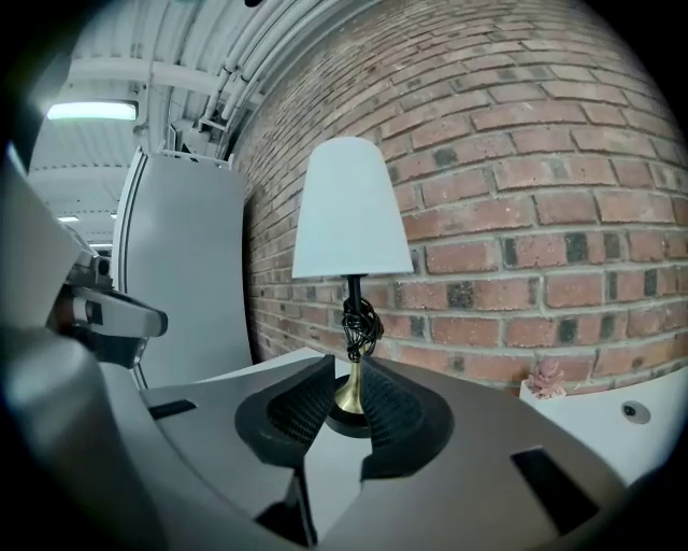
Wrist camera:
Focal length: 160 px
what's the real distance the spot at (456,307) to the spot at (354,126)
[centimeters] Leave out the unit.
47.8
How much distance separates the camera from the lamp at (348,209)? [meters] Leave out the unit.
0.156
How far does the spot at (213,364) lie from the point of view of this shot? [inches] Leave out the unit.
21.0
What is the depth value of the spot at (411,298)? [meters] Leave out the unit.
0.275
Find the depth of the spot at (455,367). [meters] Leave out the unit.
0.224
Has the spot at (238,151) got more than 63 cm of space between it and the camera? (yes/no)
yes
